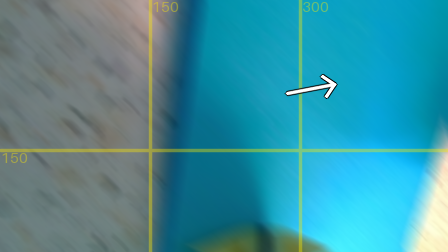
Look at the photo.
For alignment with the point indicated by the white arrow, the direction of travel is right.
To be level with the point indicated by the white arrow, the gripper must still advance 0.026 m.
